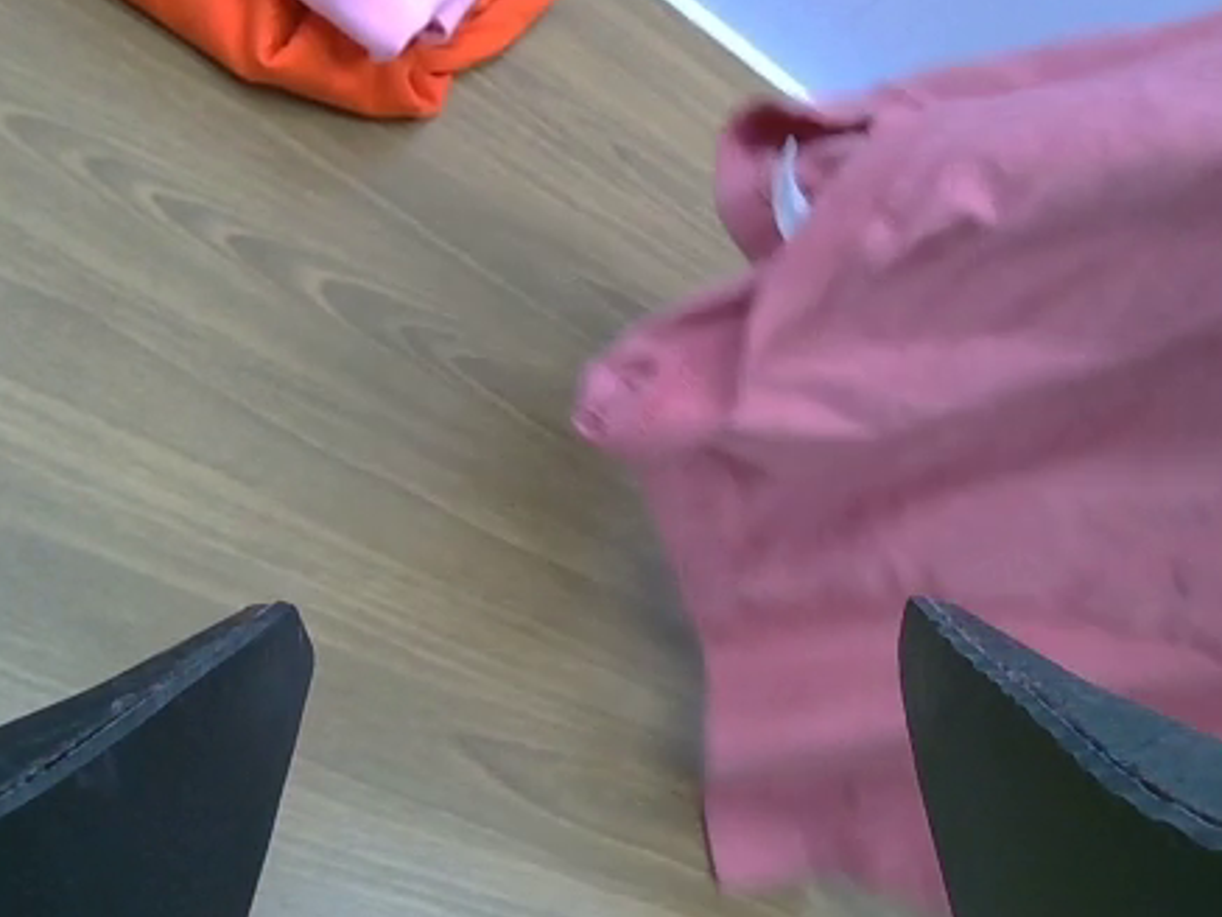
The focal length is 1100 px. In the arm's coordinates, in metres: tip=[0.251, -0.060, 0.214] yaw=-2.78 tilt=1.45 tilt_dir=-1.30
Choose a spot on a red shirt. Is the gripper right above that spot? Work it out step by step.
Red shirt: pixel (1142, 356)
Spot straight below the gripper: (186, 890)
Error right in the picture ~ 0.162 m
Error up in the picture ~ 0.115 m
Picture right, in the arm's axes = (cos(yaw), sin(yaw)) = (cos(-2.78), sin(-2.78)) = (-0.935, -0.354)
Picture up, in the arm's axes = (-sin(yaw), cos(yaw)) = (0.354, -0.935)
Move = error right * picture right + error up * picture up = 0.162 * (-0.935, -0.354) + 0.115 * (0.354, -0.935) = (-0.111, -0.165) m
Target = tip + move = (0.251, -0.060) + (-0.111, -0.165) = (0.140, -0.225) m
Length of the move = sqrt((-0.111)**2 + (-0.165)**2) = 0.199 m
Lined up (within 0.02 m)? 0.199 >= 0.02, so no
